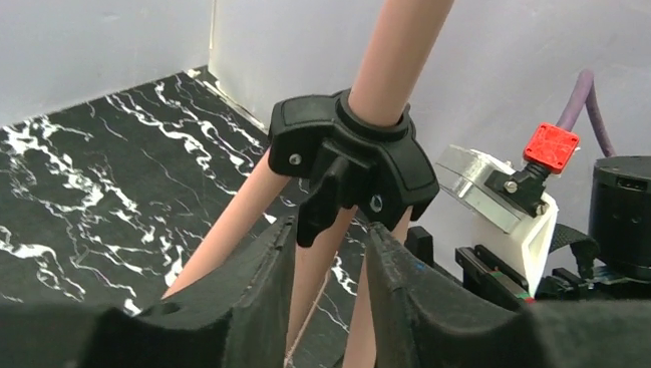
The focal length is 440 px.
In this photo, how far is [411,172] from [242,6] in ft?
1.80

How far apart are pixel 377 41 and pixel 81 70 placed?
21.06 inches

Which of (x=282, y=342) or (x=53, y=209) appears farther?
(x=53, y=209)

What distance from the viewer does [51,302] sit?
38.5 cm

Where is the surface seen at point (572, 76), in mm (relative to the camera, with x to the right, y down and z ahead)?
(225, -98, 384)

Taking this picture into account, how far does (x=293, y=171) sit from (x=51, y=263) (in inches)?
14.31

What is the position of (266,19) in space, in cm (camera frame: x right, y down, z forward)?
(-8.0, -22.4, 58.9)

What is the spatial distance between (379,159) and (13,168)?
18.96 inches

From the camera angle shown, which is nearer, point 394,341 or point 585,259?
point 394,341

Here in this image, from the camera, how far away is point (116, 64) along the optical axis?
0.58m

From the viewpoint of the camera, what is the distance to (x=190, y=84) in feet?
2.17

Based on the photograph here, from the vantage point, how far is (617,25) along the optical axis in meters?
0.35

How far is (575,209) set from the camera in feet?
1.42

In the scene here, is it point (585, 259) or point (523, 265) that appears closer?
point (523, 265)

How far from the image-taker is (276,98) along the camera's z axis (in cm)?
63.8

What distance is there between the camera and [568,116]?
200mm

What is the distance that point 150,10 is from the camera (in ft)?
1.88

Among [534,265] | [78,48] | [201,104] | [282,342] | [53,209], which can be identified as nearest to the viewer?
[282,342]

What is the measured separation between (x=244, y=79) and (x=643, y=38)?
19.95 inches

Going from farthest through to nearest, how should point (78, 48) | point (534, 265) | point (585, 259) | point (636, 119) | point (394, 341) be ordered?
point (78, 48) > point (636, 119) > point (585, 259) > point (534, 265) > point (394, 341)

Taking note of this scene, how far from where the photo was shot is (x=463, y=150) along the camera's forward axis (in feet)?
0.71

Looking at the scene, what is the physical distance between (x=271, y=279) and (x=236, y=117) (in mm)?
554

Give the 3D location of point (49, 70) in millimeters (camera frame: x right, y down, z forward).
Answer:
(-326, -135, 515)
